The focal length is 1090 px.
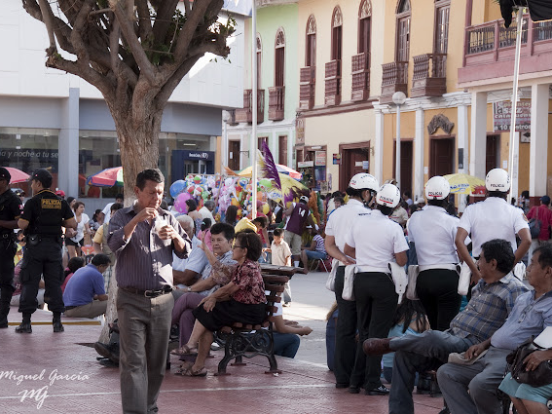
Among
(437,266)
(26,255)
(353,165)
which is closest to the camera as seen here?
(437,266)

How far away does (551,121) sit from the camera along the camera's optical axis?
94.8 feet

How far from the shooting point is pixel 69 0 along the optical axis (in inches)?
460

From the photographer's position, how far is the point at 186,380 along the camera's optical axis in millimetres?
10412

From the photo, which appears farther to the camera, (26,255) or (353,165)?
(353,165)

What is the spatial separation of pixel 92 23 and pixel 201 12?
1.19 meters

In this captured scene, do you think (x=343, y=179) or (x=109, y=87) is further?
(x=343, y=179)

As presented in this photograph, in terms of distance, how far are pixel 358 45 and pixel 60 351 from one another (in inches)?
1080

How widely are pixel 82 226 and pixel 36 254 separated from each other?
887 centimetres

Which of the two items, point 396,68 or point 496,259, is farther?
point 396,68

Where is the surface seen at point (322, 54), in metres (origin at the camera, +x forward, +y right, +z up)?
(40.55, 1.73, 5.67)

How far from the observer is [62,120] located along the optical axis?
3073cm

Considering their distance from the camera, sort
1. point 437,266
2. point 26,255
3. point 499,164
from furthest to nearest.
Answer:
point 499,164 → point 26,255 → point 437,266

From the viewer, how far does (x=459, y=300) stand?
10106 millimetres

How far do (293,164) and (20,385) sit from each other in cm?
3307

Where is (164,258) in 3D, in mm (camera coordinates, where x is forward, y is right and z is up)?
(8045, -823, -379)

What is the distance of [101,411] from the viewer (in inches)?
343

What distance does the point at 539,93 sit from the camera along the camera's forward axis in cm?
2743

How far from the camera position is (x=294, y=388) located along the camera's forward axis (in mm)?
10077

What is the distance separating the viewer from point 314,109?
4096cm

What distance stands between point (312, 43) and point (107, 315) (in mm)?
30857

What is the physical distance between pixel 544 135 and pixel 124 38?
17953mm

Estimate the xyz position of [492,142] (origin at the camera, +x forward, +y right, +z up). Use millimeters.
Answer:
(31740, 6278, 1866)
